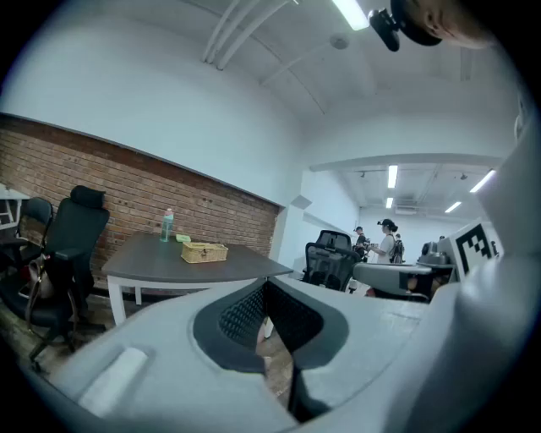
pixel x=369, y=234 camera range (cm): 484
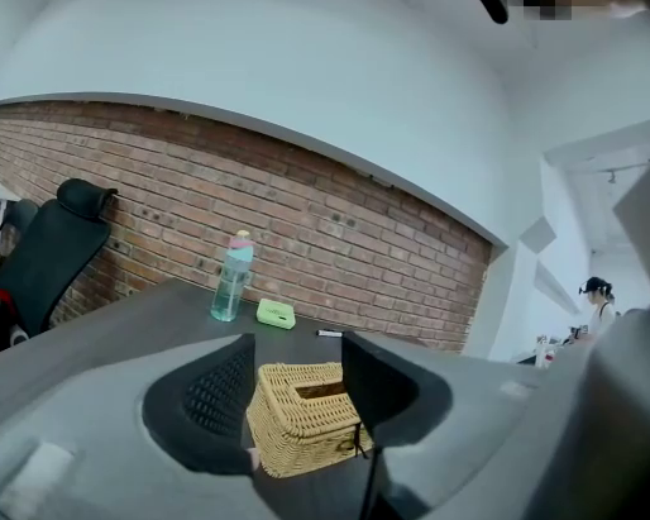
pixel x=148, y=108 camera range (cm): 50
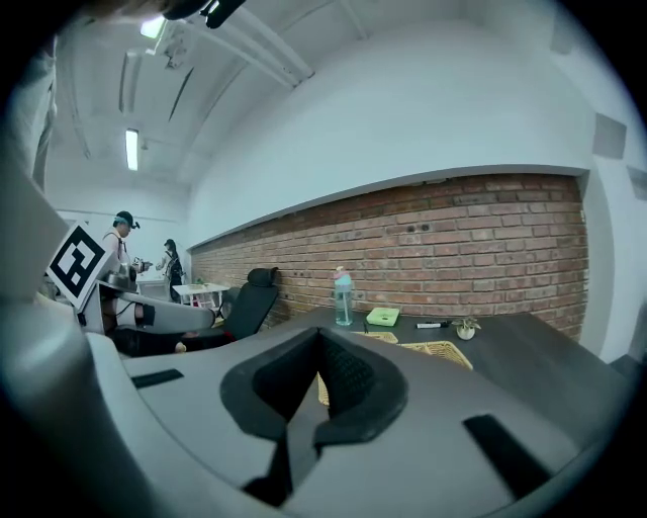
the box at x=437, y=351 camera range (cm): 29
